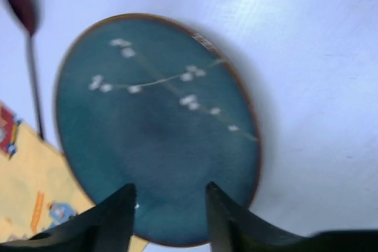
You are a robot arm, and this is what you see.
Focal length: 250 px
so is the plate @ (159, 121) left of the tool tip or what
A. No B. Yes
B. Yes
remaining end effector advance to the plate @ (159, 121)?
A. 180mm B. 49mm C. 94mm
C. 94mm
